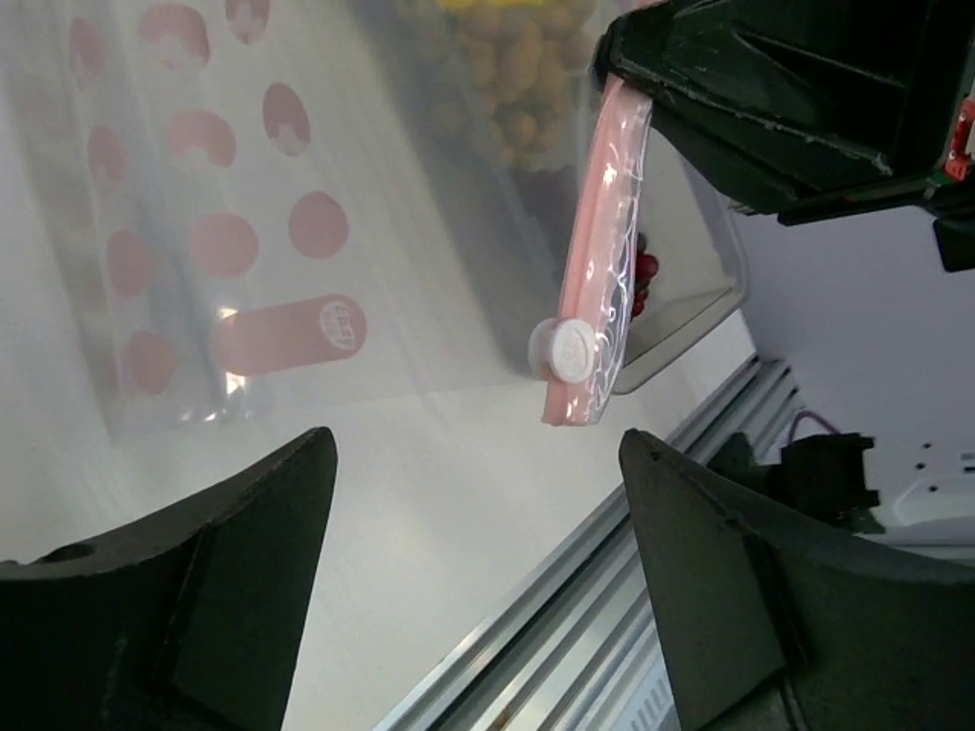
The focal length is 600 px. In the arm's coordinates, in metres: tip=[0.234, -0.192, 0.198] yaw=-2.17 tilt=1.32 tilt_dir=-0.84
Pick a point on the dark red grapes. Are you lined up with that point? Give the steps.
Dark red grapes: at (648, 274)
Where the gripper would land if it went straight down: (215, 512)
Gap right in the picture ≈ 0.276 m
Gap up in the picture ≈ 0.204 m
Picture right, in the arm's axes = (cos(yaw), sin(yaw)) = (cos(-2.17), sin(-2.17)) = (-0.564, -0.826)
Picture up, in the arm's axes = (-sin(yaw), cos(yaw)) = (0.826, -0.564)
Move = gap right · picture right + gap up · picture up = 0.276 · (-0.564, -0.826) + 0.204 · (0.826, -0.564) = (0.013, -0.343) m
Goal = tip + move = (0.234, -0.192) + (0.013, -0.343) = (0.247, -0.535) m
Length of the move = √(0.013² + (-0.343)²) = 0.343 m
Lined up (within 0.02 m)? 0.343 ≥ 0.02, so no
